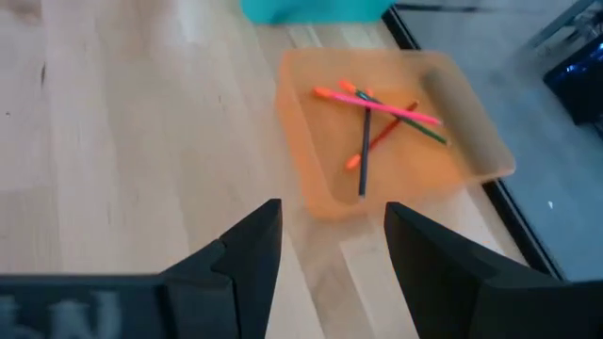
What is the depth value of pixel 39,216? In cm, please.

Along the camera's viewing axis, pixel 39,216 is 25.0 cm out.

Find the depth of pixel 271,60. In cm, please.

The camera is separated from pixel 271,60 by 40.9 cm.

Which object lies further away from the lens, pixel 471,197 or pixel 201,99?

Depth comparison of pixel 471,197 and pixel 201,99: the farther is pixel 471,197.

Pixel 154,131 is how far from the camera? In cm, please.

From the look of it, pixel 154,131 is 31.3 cm from the camera.

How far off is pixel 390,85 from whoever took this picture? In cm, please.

The z-distance from the camera to pixel 390,85 is 43.3 cm.

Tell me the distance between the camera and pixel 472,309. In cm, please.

The camera's distance to pixel 472,309 comes out to 6.1 cm.

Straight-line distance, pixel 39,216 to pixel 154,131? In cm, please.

The segment joining pixel 39,216 and pixel 154,131 has a length of 12.0 cm.

